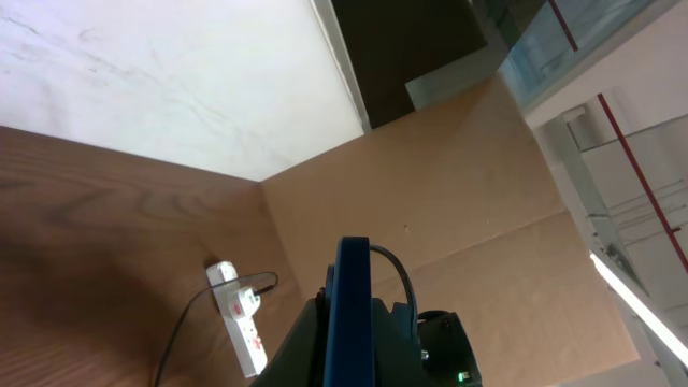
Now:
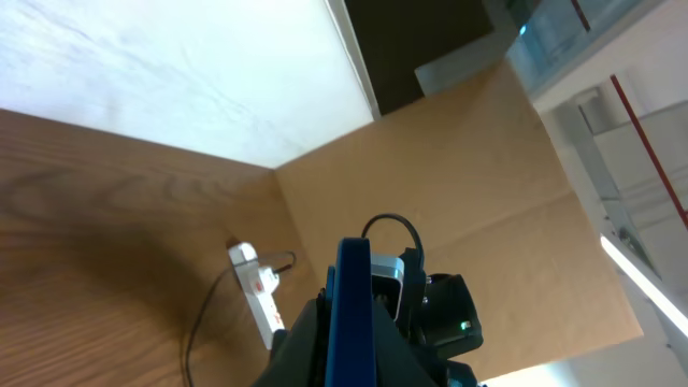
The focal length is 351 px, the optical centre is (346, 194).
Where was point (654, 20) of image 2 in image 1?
[639, 41]
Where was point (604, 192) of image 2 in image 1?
[592, 209]
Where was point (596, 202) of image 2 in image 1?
[584, 219]
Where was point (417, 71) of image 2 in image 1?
[408, 85]
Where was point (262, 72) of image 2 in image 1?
[244, 80]
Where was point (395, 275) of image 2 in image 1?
hidden
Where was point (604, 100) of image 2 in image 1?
[591, 117]
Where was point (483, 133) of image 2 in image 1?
[475, 149]
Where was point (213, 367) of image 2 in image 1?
out of view
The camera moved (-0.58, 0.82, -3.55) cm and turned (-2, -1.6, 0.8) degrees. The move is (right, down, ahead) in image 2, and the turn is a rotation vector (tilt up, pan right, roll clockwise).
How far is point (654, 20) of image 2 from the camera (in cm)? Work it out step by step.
Same point in image 1: (639, 41)
Lens distortion: small
Without the rotation = (639, 41) rotated by (2, 1.6, -0.8) degrees = (659, 18)
Parallax in x = 659 - 654 = 5 px, too small to triangulate
Depth by eye: about 163.7 cm
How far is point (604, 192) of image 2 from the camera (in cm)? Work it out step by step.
Same point in image 1: (592, 209)
Lens distortion: small
Without the rotation = (592, 209) rotated by (2, 1.6, -0.8) degrees = (607, 193)
Parallax in x = 607 - 604 = 3 px, too small to triangulate
Depth by eye: about 286.9 cm
